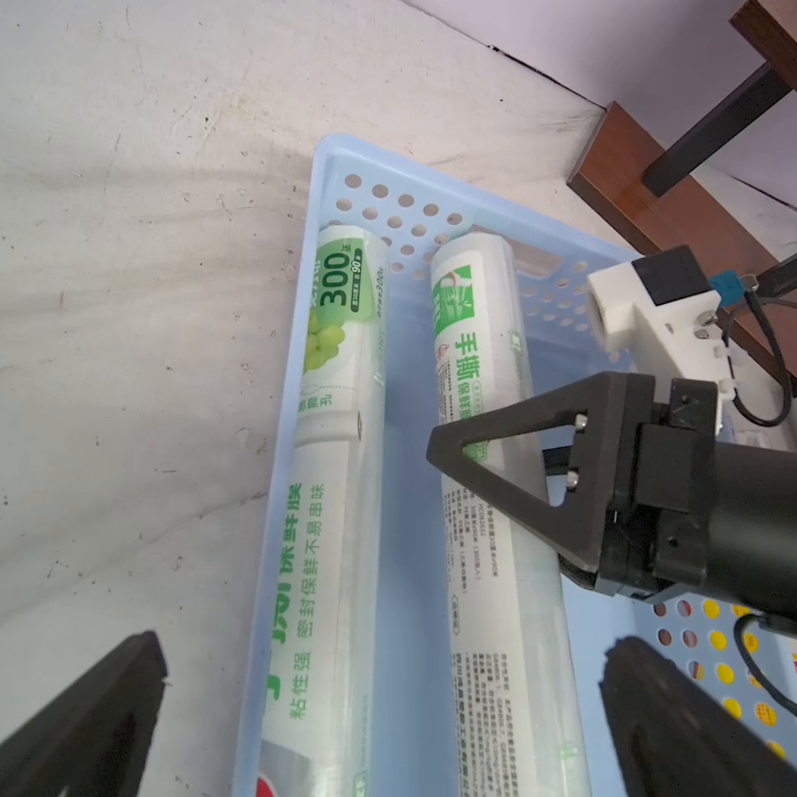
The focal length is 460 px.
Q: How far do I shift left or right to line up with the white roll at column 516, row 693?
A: 4.5 centimetres right
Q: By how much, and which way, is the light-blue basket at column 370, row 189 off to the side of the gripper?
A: 1.0 centimetres left
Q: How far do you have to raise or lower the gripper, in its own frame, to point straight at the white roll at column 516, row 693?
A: 7.5 centimetres down
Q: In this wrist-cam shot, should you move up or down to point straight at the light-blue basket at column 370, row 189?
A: up
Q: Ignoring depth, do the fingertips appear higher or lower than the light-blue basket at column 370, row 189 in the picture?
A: lower
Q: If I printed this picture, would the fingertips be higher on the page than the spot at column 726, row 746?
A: yes
